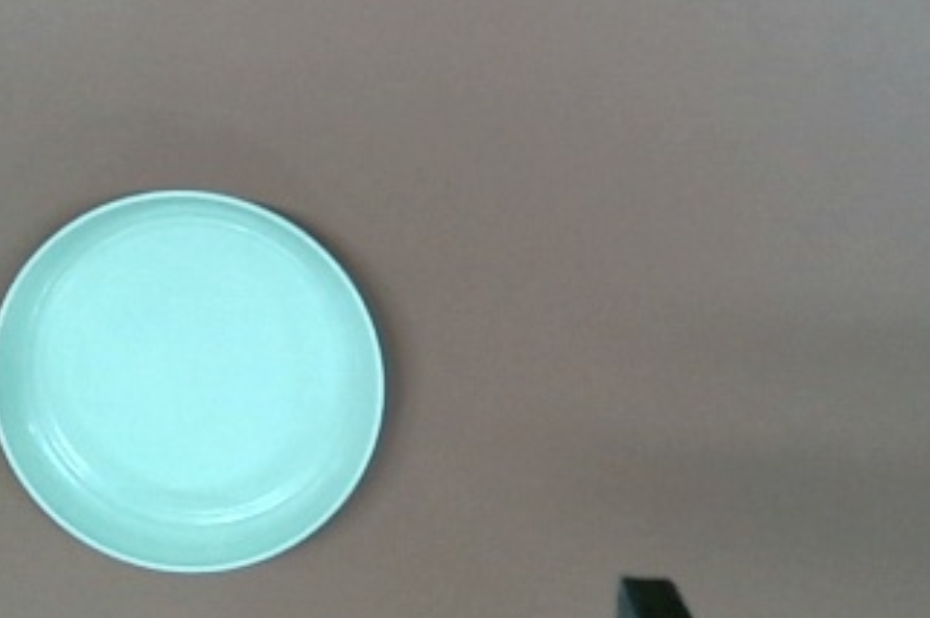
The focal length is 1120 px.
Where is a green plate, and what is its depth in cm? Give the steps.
Location: (189, 379)
Edge pixels: (187, 192), (187, 573)
Apparent span = 573 - 192 = 381 px
True span ~ 20.0 cm
Distance = focal length * true span / apparent span = 1120 * 20.0 / 381 = 58.8 cm
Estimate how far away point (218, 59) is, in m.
0.557
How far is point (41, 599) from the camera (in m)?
0.607
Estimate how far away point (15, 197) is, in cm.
57.2
